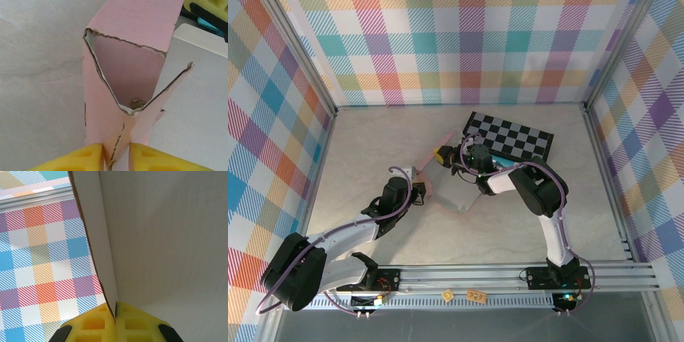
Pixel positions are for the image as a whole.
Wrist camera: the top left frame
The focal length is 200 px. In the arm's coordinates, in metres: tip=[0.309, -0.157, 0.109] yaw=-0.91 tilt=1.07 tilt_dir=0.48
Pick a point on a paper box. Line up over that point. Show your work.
Paper box: at (128, 46)
Spot straight below the gripper: (116, 155)
Error right in the image ≈ -0.010 m (measured in the arm's xy plane; from this camera angle, the point appears right of the landing spot)
Error up in the image ≈ 0.024 m
Image right, in the arm's axes = (cos(yaw), sin(yaw)) = (cos(-0.91), sin(-0.91)) = (0.614, -0.790)
Image up, in the arm's axes = (-sin(yaw), cos(yaw)) = (0.790, 0.614)
Move = error right · image right + error up · image up = -0.010 · (0.614, -0.790) + 0.024 · (0.790, 0.614) = (0.013, 0.023) m
Goal = tip + move = (0.309, -0.157) + (0.013, 0.023) = (0.322, -0.134) m
Distance to move = √(0.013² + 0.023²) = 0.026 m
Lined up already (within 0.02 m)? 0.026 ≥ 0.02, so no
